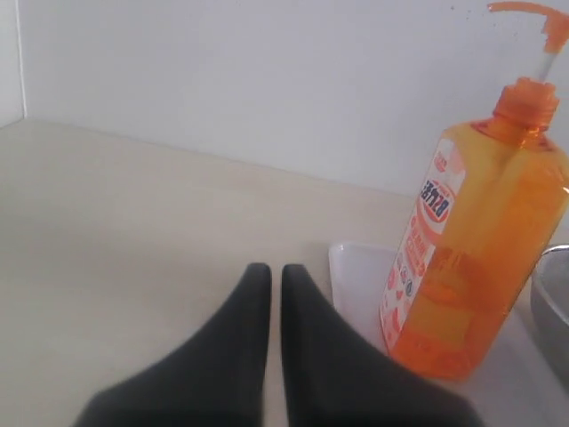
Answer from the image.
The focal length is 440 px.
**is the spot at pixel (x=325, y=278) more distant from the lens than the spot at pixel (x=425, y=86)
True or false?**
False

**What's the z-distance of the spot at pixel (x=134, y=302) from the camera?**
Approximately 375 millimeters

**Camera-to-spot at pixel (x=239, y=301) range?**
Approximately 92 millimeters

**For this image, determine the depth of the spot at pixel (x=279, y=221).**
Approximately 531 millimeters

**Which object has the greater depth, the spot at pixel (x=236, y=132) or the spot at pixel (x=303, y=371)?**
The spot at pixel (x=236, y=132)

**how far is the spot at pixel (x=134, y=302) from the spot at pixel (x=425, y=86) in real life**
Approximately 456 millimeters

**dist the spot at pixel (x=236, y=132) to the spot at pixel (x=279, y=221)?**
Approximately 182 millimeters

